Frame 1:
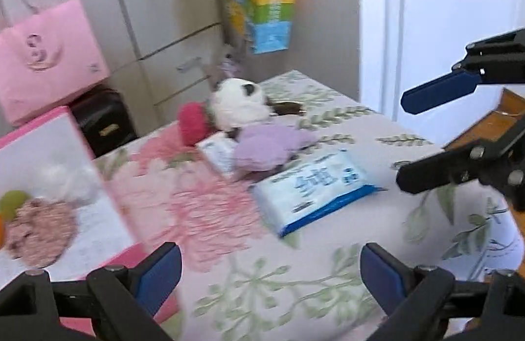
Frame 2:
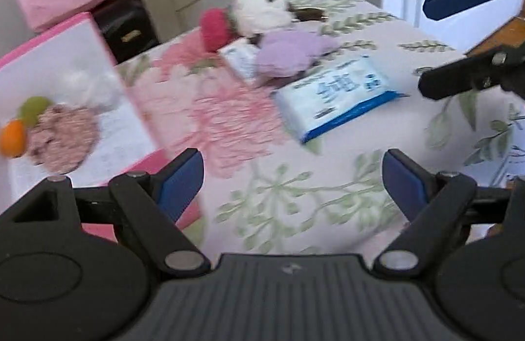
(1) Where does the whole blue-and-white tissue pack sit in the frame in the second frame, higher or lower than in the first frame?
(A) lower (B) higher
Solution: B
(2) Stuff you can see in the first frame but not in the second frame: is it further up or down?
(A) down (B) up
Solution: B
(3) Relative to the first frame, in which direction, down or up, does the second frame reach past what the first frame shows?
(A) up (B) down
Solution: B
